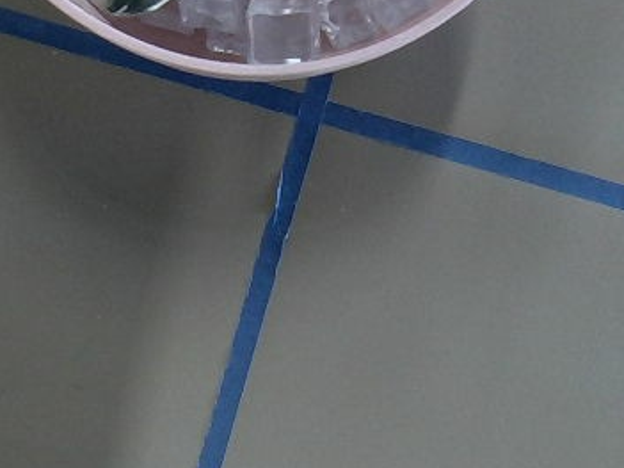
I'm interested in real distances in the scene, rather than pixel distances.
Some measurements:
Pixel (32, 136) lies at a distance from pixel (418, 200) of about 16 cm.
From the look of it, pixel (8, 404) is 33 cm from the camera.
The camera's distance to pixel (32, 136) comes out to 34 cm.
